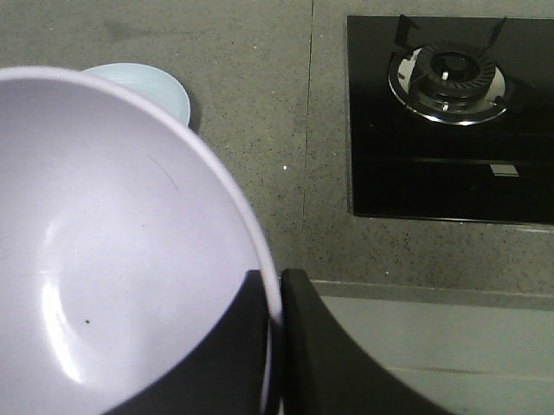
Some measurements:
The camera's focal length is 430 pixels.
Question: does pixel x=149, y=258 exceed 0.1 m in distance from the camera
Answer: Yes

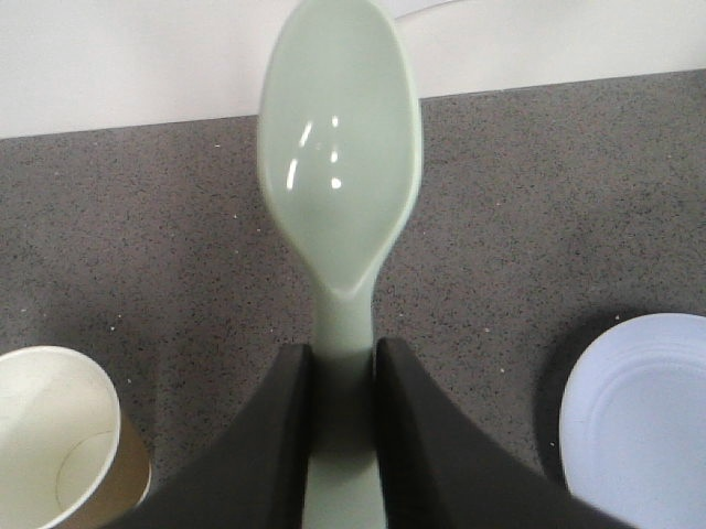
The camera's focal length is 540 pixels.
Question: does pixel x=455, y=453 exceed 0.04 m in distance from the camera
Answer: Yes

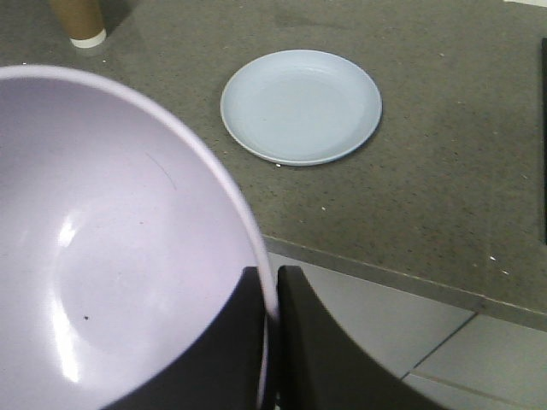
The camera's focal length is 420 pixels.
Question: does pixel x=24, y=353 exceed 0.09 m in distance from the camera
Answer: Yes

